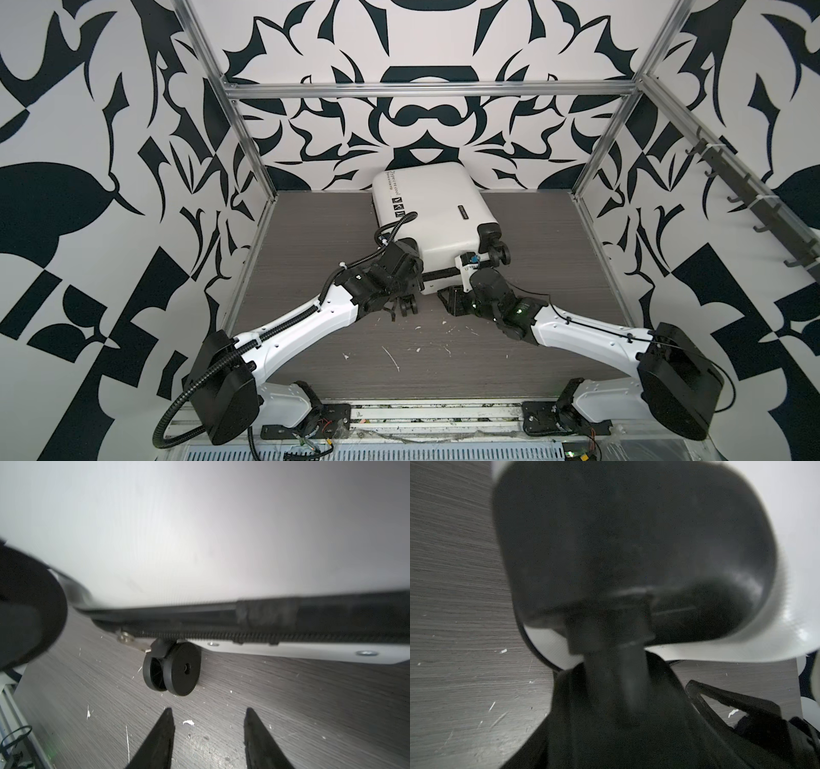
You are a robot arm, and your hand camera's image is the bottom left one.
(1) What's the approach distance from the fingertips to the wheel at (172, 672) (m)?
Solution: Roughly 0.07 meters.
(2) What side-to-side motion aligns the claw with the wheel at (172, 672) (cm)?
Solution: Left 4 centimeters.
